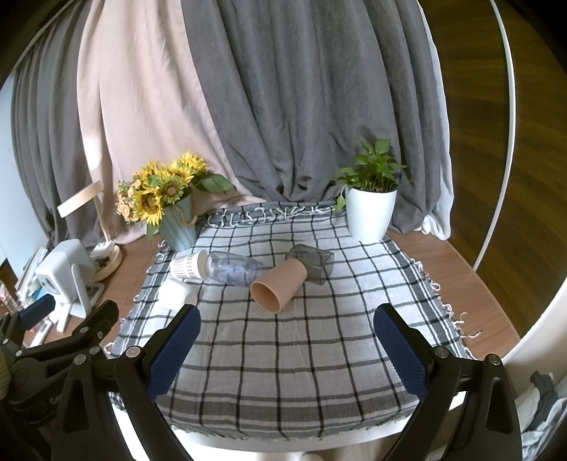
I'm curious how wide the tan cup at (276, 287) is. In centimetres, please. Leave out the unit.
6.7
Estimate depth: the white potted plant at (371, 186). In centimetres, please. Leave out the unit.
52.0
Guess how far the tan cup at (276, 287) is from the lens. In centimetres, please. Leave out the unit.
37.9
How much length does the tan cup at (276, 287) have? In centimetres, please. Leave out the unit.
11.9
